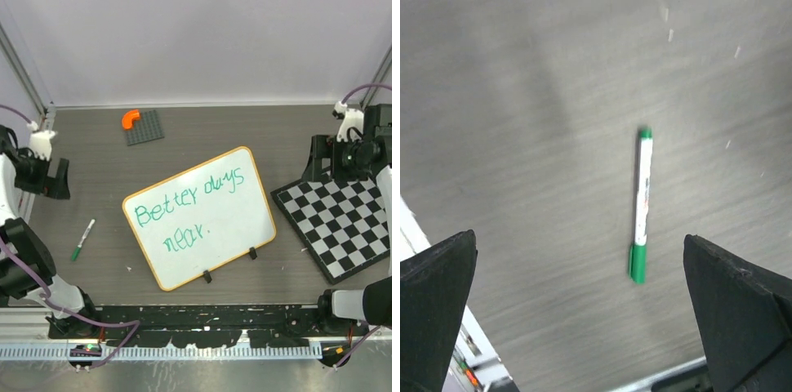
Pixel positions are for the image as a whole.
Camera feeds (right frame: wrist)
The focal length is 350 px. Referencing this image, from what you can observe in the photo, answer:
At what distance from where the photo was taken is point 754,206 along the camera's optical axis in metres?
0.327

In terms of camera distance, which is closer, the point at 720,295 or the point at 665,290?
the point at 720,295

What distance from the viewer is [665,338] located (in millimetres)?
369

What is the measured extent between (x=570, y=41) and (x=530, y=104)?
5.4 cm

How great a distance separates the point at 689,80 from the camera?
0.909 feet

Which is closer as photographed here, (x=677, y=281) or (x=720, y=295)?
(x=720, y=295)

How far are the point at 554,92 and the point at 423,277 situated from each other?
19.7 centimetres

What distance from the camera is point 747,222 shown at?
1.087ft

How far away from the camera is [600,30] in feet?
0.838

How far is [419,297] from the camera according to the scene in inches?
3.80

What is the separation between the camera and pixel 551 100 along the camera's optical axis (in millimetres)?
269

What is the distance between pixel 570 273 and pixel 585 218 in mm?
58

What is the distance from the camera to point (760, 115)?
296 mm

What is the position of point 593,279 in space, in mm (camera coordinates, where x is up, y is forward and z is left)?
(-79, 332, 3)

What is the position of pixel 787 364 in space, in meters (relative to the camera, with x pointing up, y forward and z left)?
(-0.036, 0.075, -0.040)

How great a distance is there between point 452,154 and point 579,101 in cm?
10.7

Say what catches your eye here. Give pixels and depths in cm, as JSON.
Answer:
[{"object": "marker", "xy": [640, 204], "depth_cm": 30.8}]

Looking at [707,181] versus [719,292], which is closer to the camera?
[719,292]
